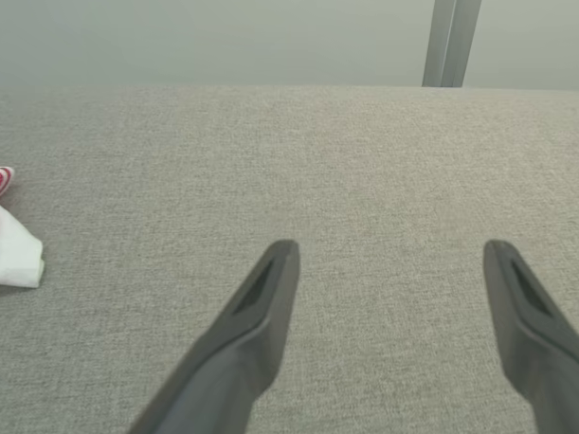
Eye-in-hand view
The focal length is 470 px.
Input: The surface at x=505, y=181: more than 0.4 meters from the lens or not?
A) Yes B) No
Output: B
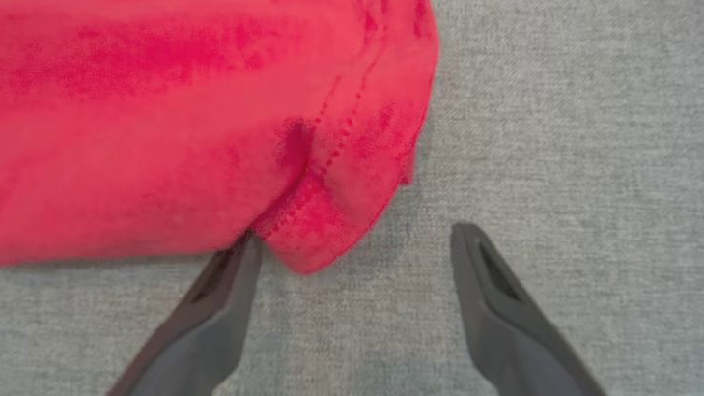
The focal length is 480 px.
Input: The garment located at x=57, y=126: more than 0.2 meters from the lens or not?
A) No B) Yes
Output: A
